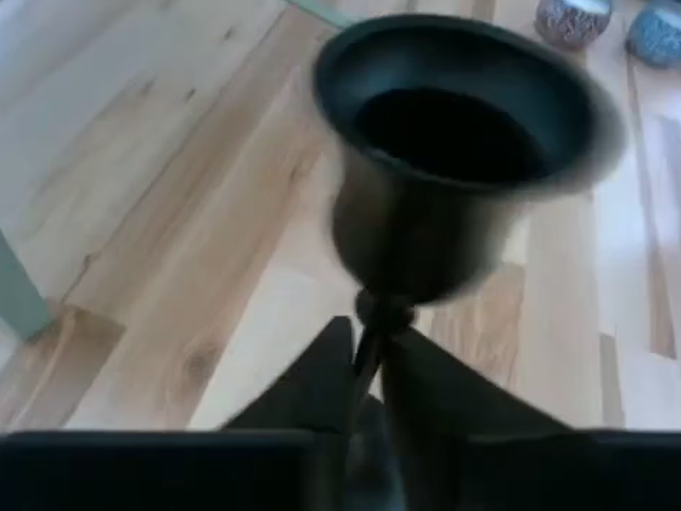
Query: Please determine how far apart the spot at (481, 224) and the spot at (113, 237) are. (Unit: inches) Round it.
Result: Approx. 10 in.
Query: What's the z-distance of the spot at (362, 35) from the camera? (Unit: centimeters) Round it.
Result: Approx. 8 cm.
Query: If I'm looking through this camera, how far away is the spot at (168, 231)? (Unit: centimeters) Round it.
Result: Approx. 28 cm.
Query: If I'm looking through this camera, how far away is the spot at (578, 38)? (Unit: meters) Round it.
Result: Approx. 0.43 m.
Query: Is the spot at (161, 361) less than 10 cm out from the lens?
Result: No.
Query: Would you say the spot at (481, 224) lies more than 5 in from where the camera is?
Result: No.
